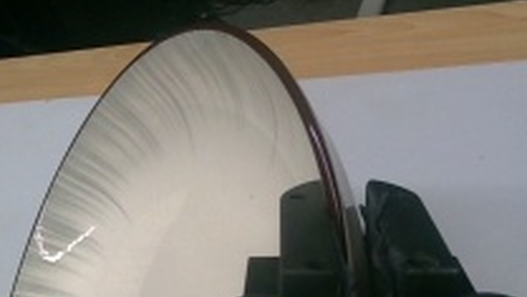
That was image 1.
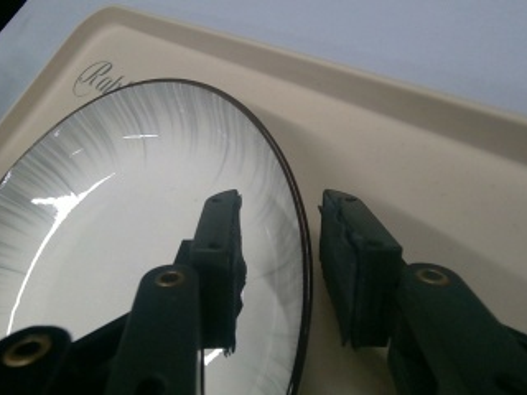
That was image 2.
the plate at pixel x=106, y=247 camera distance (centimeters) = 16.7
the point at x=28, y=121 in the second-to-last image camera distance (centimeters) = 45.8
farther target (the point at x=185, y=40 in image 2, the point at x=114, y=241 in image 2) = point at x=185, y=40 in image 2
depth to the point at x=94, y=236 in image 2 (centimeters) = 17.2
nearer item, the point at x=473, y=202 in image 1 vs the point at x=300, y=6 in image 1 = point at x=473, y=202 in image 1
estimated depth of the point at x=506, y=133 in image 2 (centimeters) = 10.6
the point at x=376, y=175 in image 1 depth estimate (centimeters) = 30.5
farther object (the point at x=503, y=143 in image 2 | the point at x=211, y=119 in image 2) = point at x=211, y=119 in image 2
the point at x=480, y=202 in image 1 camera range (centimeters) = 27.2
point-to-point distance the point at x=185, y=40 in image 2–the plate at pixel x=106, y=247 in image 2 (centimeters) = 12.4
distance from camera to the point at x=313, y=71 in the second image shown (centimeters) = 14.6
